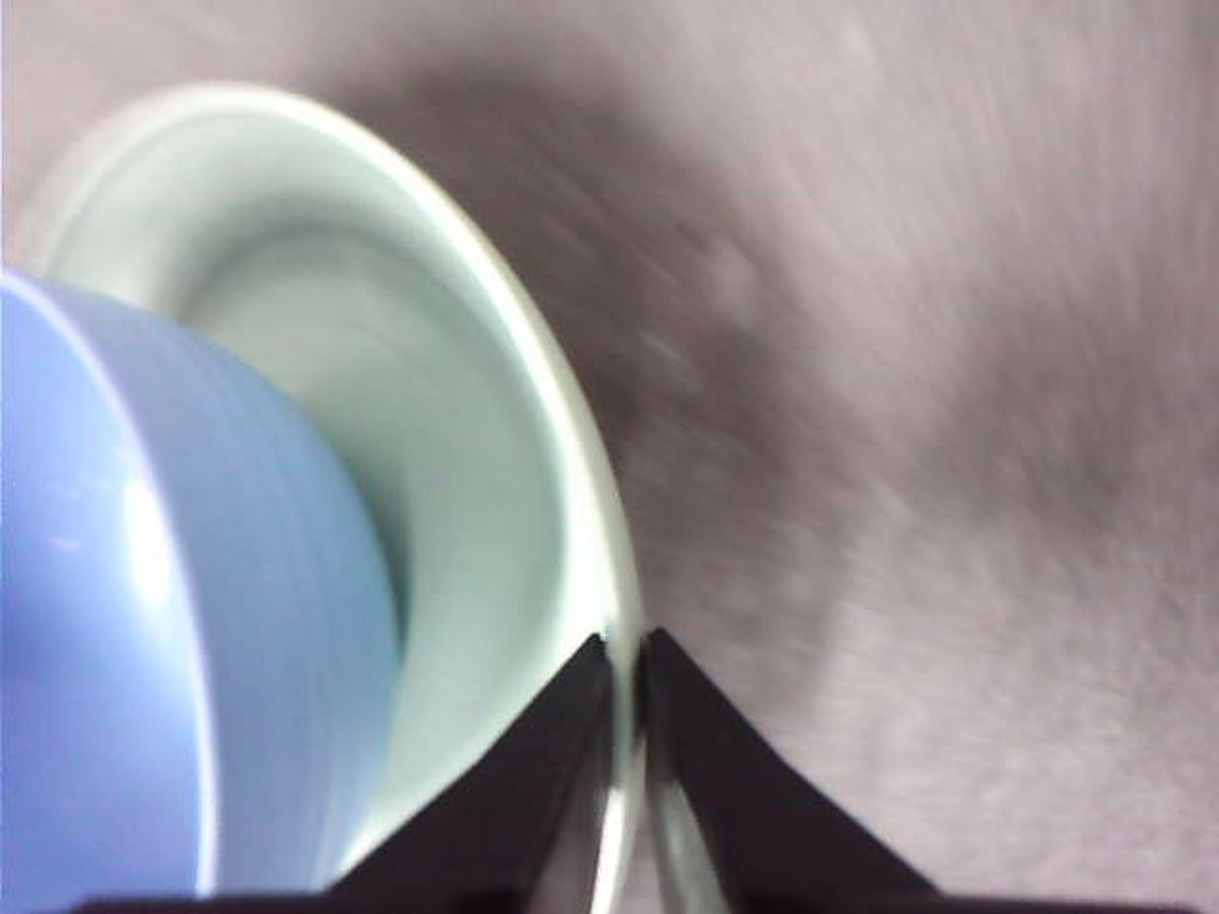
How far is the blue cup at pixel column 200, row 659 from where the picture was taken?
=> 11.5 cm.
